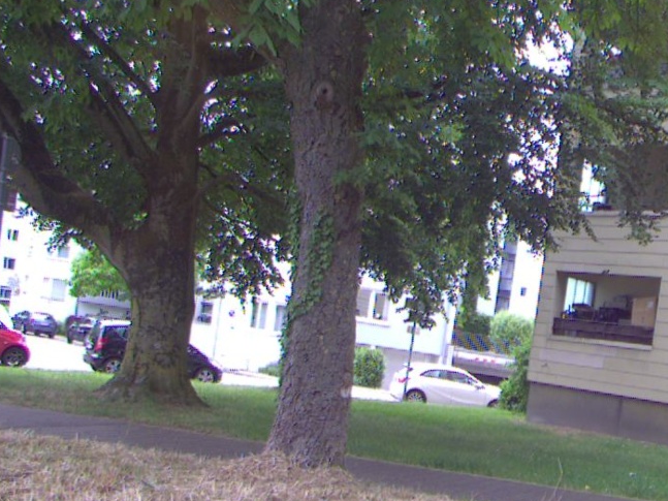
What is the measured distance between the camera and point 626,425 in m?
19.7

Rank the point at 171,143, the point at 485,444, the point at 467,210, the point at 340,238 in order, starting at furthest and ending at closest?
1. the point at 467,210
2. the point at 171,143
3. the point at 485,444
4. the point at 340,238

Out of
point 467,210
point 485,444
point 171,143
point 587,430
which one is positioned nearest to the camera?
point 485,444

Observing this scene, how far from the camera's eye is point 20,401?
15.5 m

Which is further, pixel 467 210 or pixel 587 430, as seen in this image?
pixel 587 430

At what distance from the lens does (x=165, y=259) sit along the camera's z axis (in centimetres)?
1646

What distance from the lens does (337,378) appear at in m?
8.03

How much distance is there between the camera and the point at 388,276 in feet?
61.2

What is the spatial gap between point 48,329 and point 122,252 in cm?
5141

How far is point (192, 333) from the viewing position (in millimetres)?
16676

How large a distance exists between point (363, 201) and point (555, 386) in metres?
14.4

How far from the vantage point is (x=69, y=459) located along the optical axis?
28.4 feet

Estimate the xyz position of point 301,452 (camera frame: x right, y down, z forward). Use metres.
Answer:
(-0.24, 1.50, 7.95)

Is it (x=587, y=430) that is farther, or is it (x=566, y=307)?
(x=566, y=307)

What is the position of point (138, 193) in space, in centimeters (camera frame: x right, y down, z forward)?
(-316, -85, 1849)

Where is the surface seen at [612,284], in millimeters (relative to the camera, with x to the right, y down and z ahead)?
(6335, 665, 22730)

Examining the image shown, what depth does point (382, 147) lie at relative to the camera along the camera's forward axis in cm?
770

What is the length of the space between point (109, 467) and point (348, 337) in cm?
206

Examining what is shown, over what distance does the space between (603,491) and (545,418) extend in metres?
10.7

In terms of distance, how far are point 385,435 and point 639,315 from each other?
7.07 metres

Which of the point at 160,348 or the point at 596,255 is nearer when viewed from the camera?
the point at 160,348

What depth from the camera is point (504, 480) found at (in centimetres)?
1141

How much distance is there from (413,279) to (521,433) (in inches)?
138
